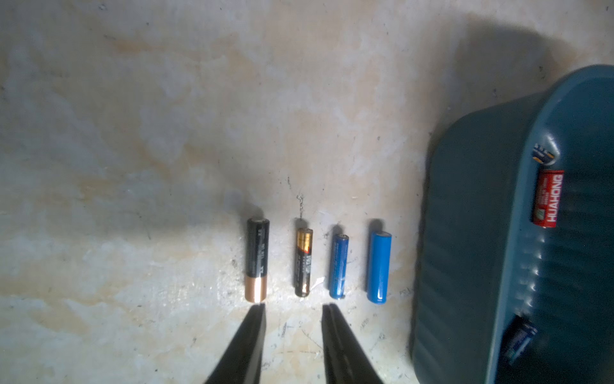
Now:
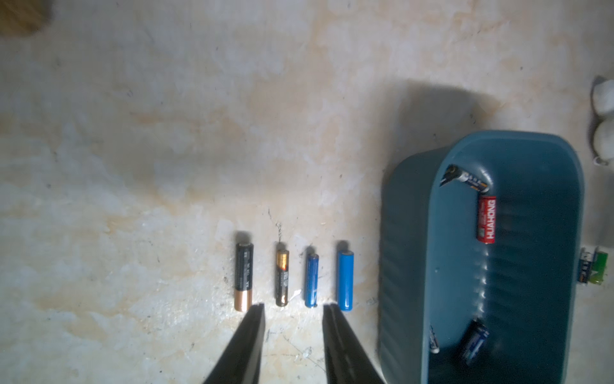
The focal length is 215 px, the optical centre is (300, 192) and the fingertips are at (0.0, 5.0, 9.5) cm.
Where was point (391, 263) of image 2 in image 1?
[439, 248]
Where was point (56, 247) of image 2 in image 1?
[14, 216]
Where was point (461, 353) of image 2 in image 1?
[502, 352]
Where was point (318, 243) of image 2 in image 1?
[347, 221]
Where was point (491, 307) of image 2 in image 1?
[543, 302]
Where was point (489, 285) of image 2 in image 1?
[542, 277]
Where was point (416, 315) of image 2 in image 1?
[481, 314]
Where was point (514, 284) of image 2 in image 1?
[576, 276]
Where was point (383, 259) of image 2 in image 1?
[425, 242]
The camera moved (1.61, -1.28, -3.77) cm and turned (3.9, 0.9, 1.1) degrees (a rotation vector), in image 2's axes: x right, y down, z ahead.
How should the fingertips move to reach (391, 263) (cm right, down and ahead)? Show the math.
In image 1: (439, 248)
Lens distortion: small
With the camera's turn undone = (439, 248) rotated by (-3.9, -0.9, -1.1) degrees = (438, 261)
Parallax in x = 438 - 391 = 47 px
Pixels from centre = 438 - 300 = 138 px
Depth = (focal length * move right - pixels from centre * move ahead) / parallax = (215 * 1.61 - 138 * (-3.77)) / 47 = (346.15 - (-520.26)) / 47 = 866.41 / 47 = 18.4 cm
Right of the camera ~ 7.8 cm
Down from the camera ~ 5.7 cm
From the fingertips = (right, down, depth) - fingertips = (7.8, 5.7, 18.4) - (0.0, 5.0, 9.5) = (7.8, 0.7, 8.9) cm
If I closed now, would that point be between the fingertips? no
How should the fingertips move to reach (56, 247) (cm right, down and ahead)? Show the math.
In image 1: (14, 216)
Lens distortion: small
With the camera's turn undone = (14, 216) rotated by (-3.9, -0.9, -1.1) degrees = (2, 237)
Parallax in x = 2 - 56 = -54 px
Pixels from centre = 2 - 300 = -298 px
Depth = (focal length * move right - pixels from centre * move ahead) / parallax = (215 * 1.61 - (-298) * (-3.77)) / (-54) = (346.15 - 1123.46) / (-54) = -777.31 / (-54) = 14.4 cm
Right of the camera ~ -16.4 cm
Down from the camera ~ 3.4 cm
From the fingertips = (right, down, depth) - fingertips = (-16.4, 3.4, 14.4) - (0.0, 5.0, 9.5) = (-16.4, -1.6, 4.9) cm
If I closed now, would that point be between the fingertips? no
